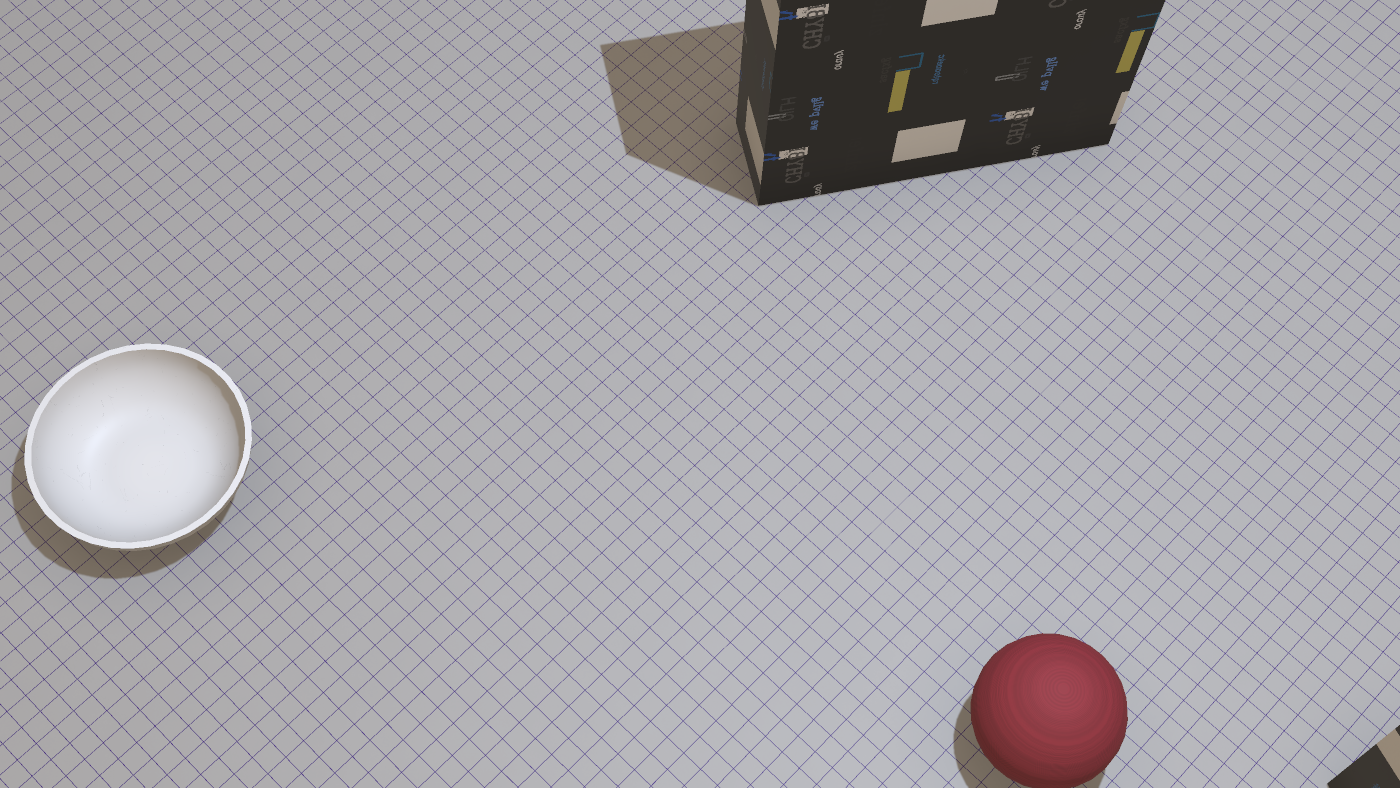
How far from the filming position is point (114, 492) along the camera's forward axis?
939 mm

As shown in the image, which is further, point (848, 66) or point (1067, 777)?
point (848, 66)

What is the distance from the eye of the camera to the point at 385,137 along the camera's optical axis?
103.2 centimetres

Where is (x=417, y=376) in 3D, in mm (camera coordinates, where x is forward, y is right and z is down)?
(974, -138, -9)

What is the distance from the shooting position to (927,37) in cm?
91.5

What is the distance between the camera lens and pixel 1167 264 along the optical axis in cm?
101.4

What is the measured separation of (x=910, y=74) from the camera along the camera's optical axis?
94.0 cm

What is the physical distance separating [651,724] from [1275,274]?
0.39 meters

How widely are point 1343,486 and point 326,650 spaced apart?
0.49 m

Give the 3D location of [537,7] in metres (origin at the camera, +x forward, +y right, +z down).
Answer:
(1.070, -0.087, -0.207)

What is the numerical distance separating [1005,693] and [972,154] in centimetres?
30.1

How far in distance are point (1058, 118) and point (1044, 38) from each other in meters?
0.08

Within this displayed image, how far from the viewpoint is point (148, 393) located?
3.136 feet

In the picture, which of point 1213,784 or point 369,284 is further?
point 369,284

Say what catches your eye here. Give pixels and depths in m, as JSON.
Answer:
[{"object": "ball", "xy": [1049, 711], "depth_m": 0.843}]

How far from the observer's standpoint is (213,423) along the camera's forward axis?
95.1 cm

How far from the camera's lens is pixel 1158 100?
41.59 inches
